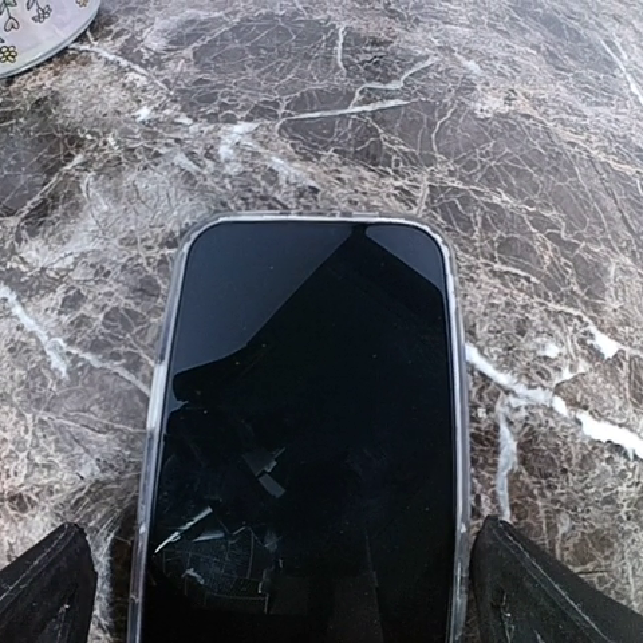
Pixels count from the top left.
Query: Were the wrist camera rolled upside down about its lens axis, would the phone show up to the right or left of the mug?
Result: left
Query: Which way should the camera turn, right or left, for the mug to leave the frame before whatever is at the centre of the current view does?
Result: right
Query: For which would a laser rangefinder at the camera measure a shorter light flight time: the phone or the mug?
Result: the phone
